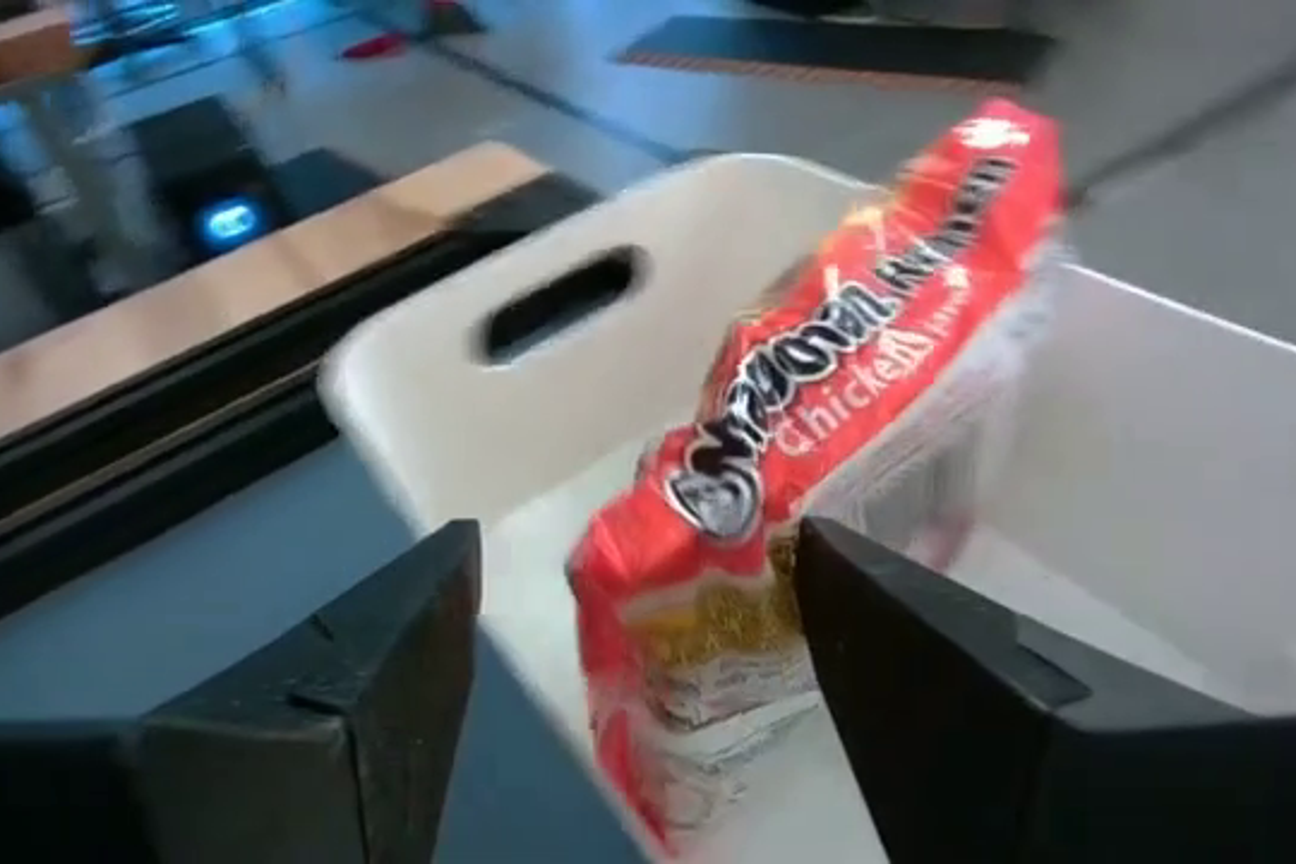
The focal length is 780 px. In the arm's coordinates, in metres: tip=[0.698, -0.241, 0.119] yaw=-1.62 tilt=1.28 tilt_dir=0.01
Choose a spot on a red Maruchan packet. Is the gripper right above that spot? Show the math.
Red Maruchan packet: at (846, 430)
Where the gripper would land: (656, 560)
Gap right in the picture ~ 0.028 m
Gap up in the picture ~ 0.011 m
Picture right, in the arm's axes = (cos(yaw), sin(yaw)) = (cos(-1.62), sin(-1.62)) = (-0.049, -0.999)
Picture up, in the arm's axes = (-sin(yaw), cos(yaw)) = (0.999, -0.049)
Move = gap right * picture right + gap up * picture up = 0.028 * (-0.049, -0.999) + 0.011 * (0.999, -0.049) = (0.010, -0.029) m
Target = tip + move = (0.698, -0.241) + (0.010, -0.029) = (0.708, -0.270) m
Distance to move = sqrt(0.010**2 + (-0.029)**2) = 0.031 m
Lined up (within 0.02 m)? 0.031 >= 0.02, so no
